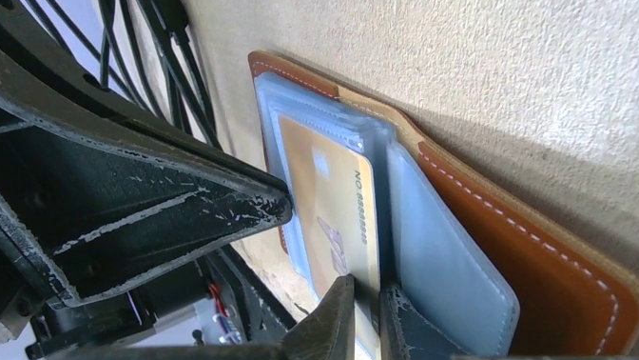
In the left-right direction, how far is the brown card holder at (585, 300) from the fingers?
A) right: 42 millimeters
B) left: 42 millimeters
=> A
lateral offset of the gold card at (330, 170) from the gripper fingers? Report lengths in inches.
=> left: 0.5 inches
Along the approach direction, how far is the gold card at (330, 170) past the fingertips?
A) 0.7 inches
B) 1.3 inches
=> A
